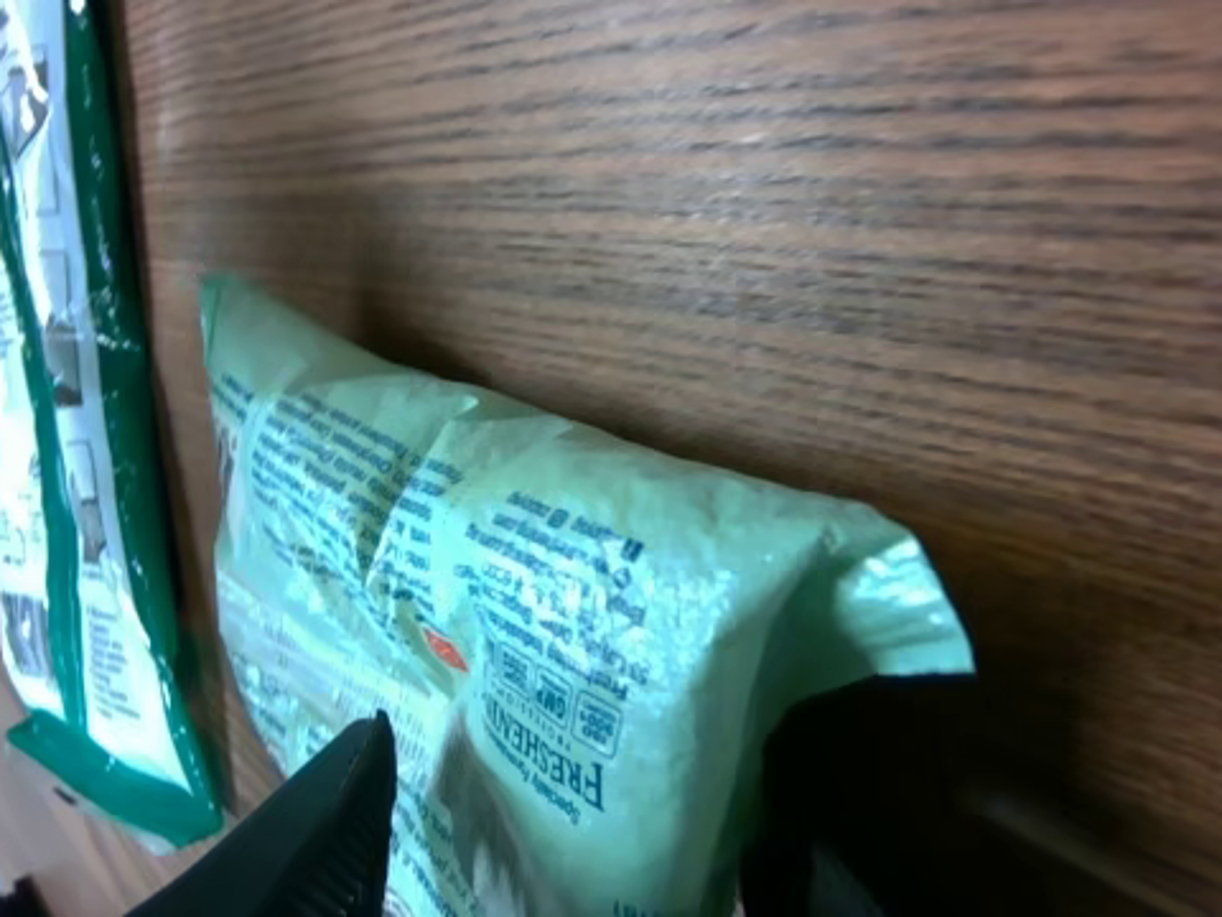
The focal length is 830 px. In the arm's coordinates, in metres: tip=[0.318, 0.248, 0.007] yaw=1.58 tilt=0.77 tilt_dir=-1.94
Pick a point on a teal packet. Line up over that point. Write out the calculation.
Teal packet: pixel (512, 582)
Going straight down, the gripper lands at: (562, 759)
Gap right in the image ≈ 0.000 m
Gap up in the image ≈ 0.023 m
Image right, in the arm's axes = (cos(yaw), sin(yaw)) = (cos(1.58), sin(1.58)) = (-0.009, 1.000)
Image up, in the arm's axes = (-sin(yaw), cos(yaw)) = (-1.000, -0.009)
Move = gap right × image right + gap up × image up = 0.000 × (-0.009, 1.000) + 0.023 × (-1.000, -0.009) = (-0.023, 0.000) m
New position = tip + move = (0.318, 0.248) + (-0.023, 0.000) = (0.295, 0.248) m
Length of the move = √((-0.023)² + 0.000²) = 0.023 m
Lined up to begin with (within 0.02 m)? 0.023 ≥ 0.02, so no
